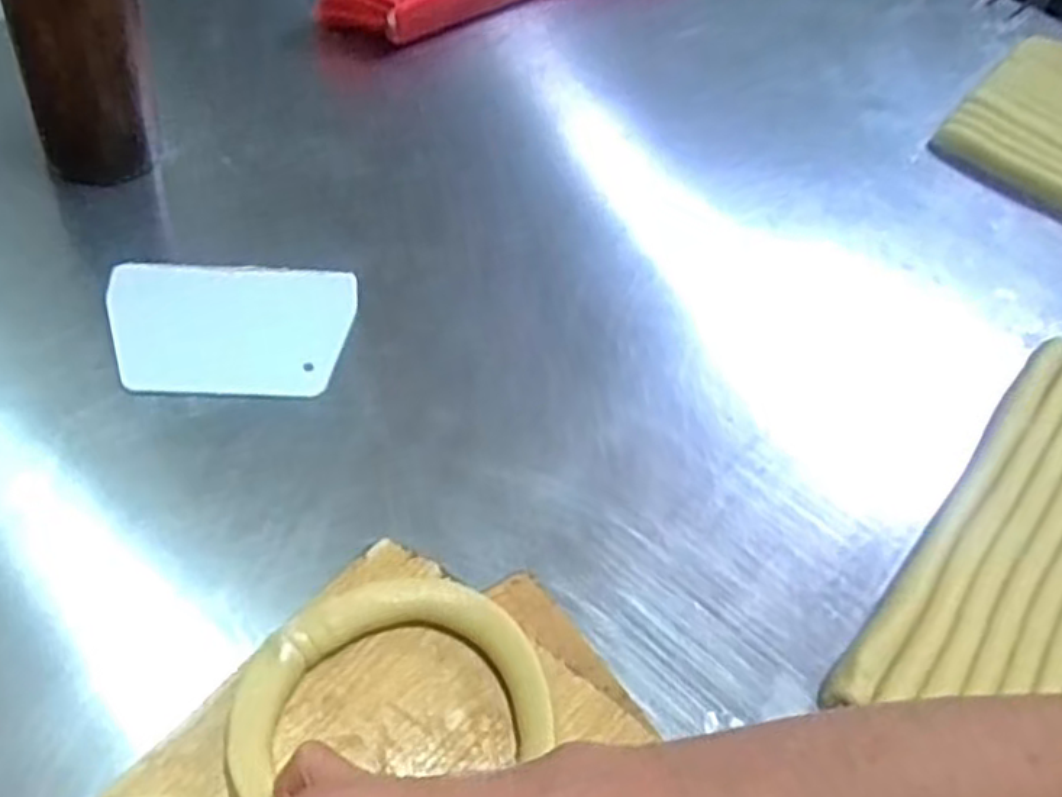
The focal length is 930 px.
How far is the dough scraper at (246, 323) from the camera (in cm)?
58.1
